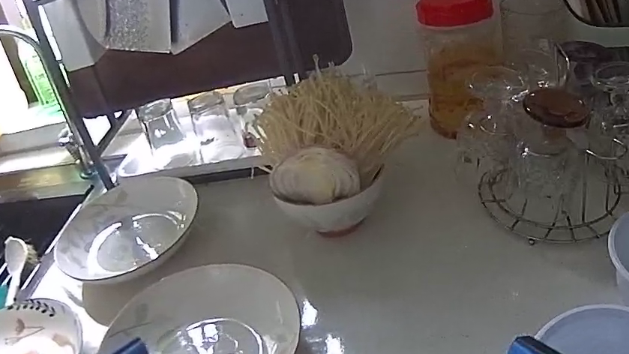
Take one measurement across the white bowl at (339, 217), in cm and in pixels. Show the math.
Actual span ≈ 8.4 cm
Edges: (292, 219), (378, 199)
Span in pixels = sqrt((378 - 292)^2 + (219 - 199)^2) = 88 px
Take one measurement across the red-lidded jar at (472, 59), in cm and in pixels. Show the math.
Actual span ≈ 9.0 cm
Edges: (426, 65), (501, 56)
Span in pixels = sqrt((501 - 426)^2 + (65 - 56)^2) = 76 px
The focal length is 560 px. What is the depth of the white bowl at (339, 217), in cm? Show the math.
Depth = focal length * actual span / span in pixels = 560 * 8.4 / 88 = 53.5 cm
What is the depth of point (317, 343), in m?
0.46
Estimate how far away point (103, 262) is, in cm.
60.6
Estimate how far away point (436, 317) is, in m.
0.46
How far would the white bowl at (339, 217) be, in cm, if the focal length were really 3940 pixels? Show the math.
Depth = focal length * actual span / span in pixels = 3940 * 8.4 / 88 = 376.1 cm
